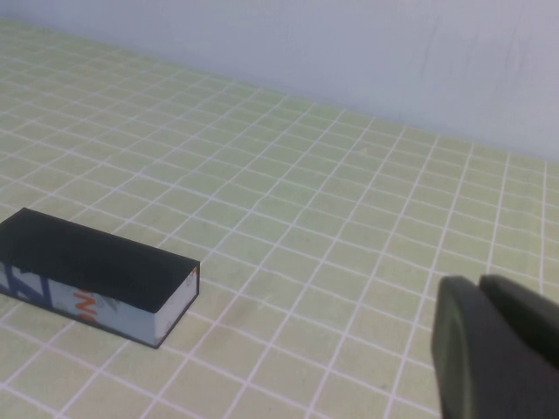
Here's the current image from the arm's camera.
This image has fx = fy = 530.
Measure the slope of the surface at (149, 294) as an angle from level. Around 0°
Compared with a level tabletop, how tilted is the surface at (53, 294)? Around 89°
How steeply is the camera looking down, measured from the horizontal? Around 33°
